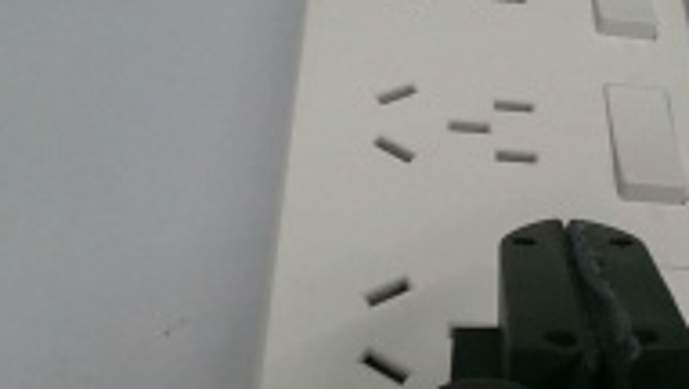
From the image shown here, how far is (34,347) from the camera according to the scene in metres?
0.156

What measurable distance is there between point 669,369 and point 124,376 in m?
0.108

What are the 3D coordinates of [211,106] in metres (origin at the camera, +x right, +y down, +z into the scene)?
(-0.028, -0.019, 0.189)

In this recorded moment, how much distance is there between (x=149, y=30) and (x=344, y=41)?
5.8cm

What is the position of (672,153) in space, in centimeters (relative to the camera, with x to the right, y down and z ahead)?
(6.4, -0.9, 14.6)

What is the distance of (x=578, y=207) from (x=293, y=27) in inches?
3.65

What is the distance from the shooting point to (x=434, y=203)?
14.3 cm

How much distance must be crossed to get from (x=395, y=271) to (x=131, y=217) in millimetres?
63

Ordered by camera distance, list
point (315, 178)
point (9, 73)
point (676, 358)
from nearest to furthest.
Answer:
point (676, 358) → point (315, 178) → point (9, 73)

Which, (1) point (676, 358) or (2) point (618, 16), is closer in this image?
(1) point (676, 358)

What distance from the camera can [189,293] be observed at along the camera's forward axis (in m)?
0.162

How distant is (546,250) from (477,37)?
8.1cm

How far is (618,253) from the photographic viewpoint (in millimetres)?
92

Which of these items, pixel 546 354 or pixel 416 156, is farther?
pixel 416 156

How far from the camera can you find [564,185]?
14.5cm

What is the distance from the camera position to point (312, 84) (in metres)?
0.160

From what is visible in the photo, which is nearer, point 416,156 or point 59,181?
point 416,156

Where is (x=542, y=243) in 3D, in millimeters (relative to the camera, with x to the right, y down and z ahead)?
(25, 6, 98)

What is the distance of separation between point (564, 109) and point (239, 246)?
7.2 centimetres

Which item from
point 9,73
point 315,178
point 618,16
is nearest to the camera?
point 315,178

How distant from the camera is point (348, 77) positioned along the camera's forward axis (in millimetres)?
161

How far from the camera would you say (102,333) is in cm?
15.8

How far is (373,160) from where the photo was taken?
0.149 m
